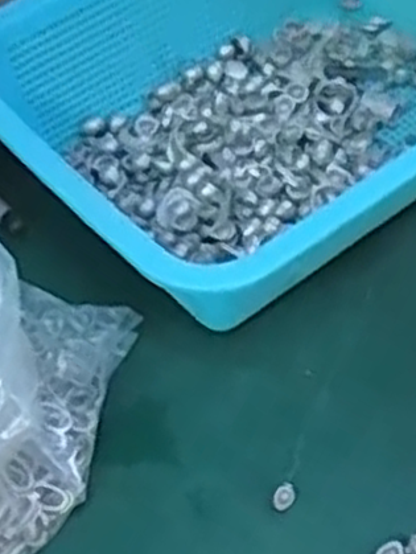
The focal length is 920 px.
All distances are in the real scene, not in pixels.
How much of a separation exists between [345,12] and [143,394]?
0.853ft

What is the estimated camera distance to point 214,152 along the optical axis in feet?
1.518

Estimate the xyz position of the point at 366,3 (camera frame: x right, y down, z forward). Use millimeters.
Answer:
(89, -150, 533)

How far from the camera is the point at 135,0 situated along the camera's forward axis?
18.74 inches

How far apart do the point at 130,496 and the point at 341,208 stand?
0.142 meters

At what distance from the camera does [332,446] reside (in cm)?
38.0

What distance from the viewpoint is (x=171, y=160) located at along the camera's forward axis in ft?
1.525

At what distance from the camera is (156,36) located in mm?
489

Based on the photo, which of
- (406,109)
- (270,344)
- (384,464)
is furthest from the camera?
(406,109)

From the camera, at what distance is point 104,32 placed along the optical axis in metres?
0.470

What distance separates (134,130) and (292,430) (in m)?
0.180

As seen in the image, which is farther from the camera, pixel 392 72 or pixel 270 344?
pixel 392 72

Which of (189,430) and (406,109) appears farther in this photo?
(406,109)

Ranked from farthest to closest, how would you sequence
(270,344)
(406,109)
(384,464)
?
(406,109), (270,344), (384,464)

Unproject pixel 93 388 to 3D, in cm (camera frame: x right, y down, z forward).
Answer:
(-4.8, 4.7, 39.1)

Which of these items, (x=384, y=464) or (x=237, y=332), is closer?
(x=384, y=464)

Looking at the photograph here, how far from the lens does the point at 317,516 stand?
359mm

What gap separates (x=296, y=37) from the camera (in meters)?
0.516

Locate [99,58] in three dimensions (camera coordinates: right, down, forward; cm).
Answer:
(-5.1, -10.3, 47.3)

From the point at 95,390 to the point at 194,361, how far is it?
47 mm

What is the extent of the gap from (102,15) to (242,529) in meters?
0.255

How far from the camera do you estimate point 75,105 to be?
1.545ft

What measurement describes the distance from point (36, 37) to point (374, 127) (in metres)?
0.167
